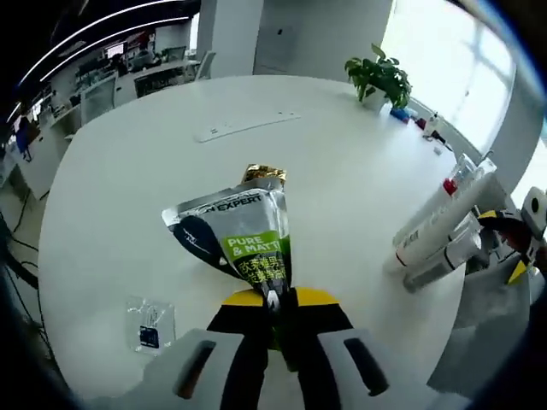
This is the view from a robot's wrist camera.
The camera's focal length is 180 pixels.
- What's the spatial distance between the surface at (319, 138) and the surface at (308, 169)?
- 13.2 cm.
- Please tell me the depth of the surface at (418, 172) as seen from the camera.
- 40.9 cm.
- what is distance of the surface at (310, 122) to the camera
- 45.0 cm.
